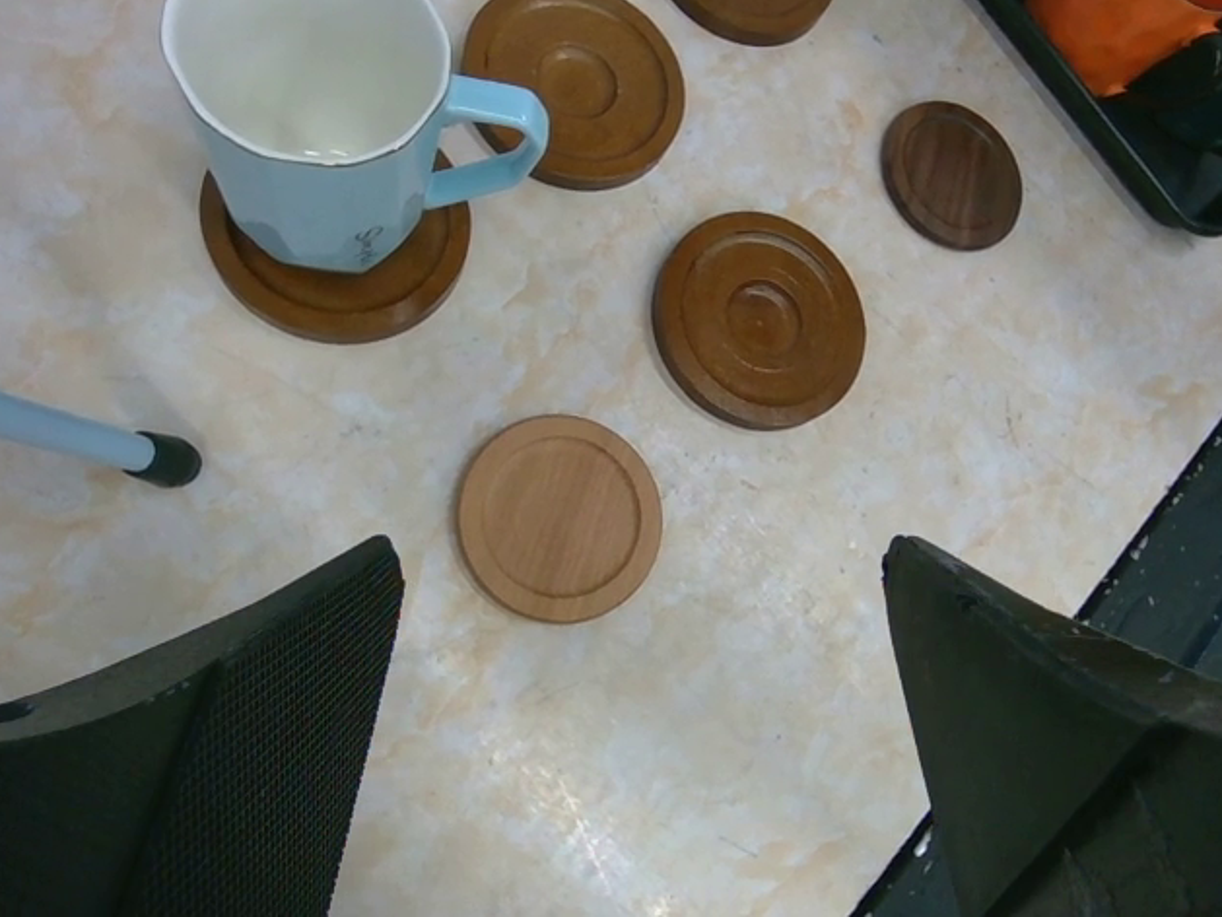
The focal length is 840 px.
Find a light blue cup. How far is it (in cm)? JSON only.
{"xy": [309, 63], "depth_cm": 30.7}
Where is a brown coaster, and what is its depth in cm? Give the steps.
Position in the image: (756, 313)
Edges: (758, 214), (758, 428)
Apparent span = 428 − 214 = 214 px
Physical span ≈ 10.9 cm
Distance = focal length × physical span ÷ apparent span = 840 × 10.9 ÷ 214 = 42.8 cm
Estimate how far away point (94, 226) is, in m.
0.337
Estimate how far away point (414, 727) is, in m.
0.333
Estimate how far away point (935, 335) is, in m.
0.447
